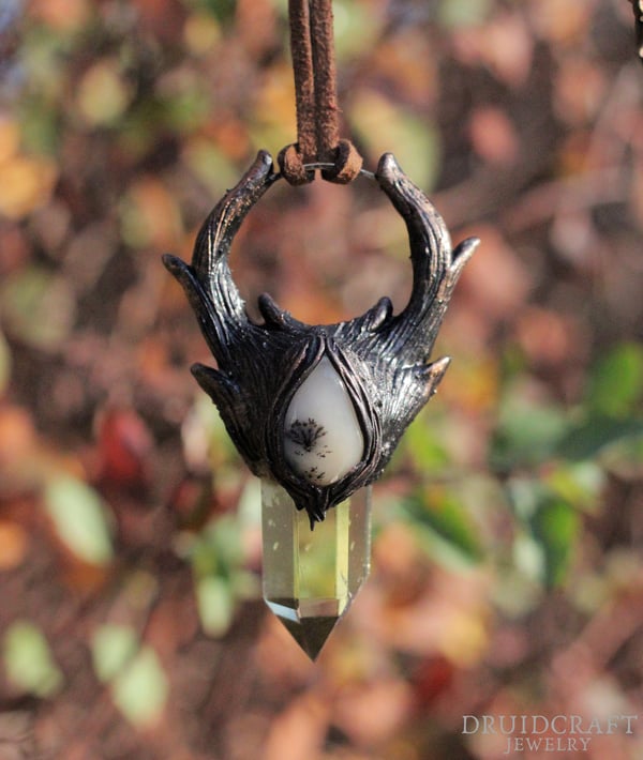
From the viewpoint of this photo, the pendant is 192mm away.
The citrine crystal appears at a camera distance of 202mm.
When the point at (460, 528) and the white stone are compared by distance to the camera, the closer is the white stone.
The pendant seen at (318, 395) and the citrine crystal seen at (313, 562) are 27mm apart.
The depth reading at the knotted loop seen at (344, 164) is 204mm.
